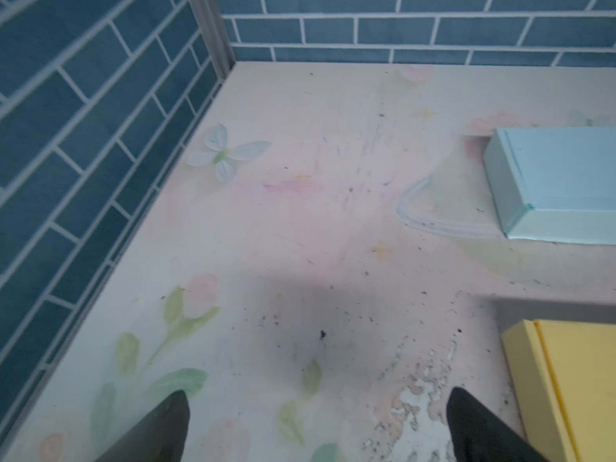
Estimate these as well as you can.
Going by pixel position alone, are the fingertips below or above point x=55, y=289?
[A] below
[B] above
A
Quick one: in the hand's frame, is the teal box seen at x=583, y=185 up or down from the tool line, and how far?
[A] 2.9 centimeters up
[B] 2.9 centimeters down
A
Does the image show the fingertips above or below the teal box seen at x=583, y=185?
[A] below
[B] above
A
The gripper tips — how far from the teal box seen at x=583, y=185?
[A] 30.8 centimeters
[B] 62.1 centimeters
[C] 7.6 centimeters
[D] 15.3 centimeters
A
